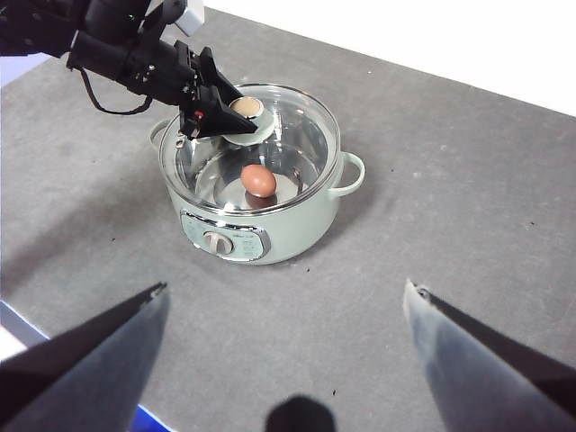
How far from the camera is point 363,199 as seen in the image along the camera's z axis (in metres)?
0.648

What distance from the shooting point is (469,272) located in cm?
56.8

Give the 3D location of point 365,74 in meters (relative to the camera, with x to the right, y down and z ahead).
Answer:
(0.145, -0.288, 0.834)

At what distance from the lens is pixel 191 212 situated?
503 millimetres

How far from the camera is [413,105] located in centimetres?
77.3

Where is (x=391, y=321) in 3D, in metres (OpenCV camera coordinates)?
(0.125, 0.140, 0.530)

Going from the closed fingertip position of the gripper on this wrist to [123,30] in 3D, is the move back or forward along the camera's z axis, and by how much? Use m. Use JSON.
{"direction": "forward", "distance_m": 0.251}

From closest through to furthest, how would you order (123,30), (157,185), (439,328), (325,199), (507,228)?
(439,328), (123,30), (325,199), (507,228), (157,185)

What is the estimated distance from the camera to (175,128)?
559mm

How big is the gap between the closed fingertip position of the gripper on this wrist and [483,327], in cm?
5.7

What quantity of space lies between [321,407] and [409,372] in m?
0.114

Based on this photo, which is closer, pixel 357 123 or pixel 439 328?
pixel 439 328

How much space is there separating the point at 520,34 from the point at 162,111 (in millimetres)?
656

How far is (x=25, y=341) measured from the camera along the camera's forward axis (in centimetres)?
52.5

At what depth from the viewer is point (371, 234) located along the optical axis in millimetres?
609

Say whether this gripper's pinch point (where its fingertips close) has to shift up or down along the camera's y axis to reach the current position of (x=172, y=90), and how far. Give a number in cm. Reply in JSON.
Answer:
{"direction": "up", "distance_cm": 15.9}

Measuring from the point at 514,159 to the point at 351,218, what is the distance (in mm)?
304

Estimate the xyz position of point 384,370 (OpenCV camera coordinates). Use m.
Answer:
(0.109, 0.189, 0.494)

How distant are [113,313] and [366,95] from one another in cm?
76.1

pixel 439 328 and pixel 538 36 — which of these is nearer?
pixel 439 328

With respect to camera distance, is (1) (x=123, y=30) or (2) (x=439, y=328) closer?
(2) (x=439, y=328)

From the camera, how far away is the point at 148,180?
0.679 m

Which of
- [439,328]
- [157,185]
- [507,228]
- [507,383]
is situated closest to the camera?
[507,383]

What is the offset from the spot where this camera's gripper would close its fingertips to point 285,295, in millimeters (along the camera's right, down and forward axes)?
(-13, 85, 420)

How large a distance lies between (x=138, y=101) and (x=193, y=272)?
1.334 feet

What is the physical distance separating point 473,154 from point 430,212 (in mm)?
154

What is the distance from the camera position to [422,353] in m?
0.121
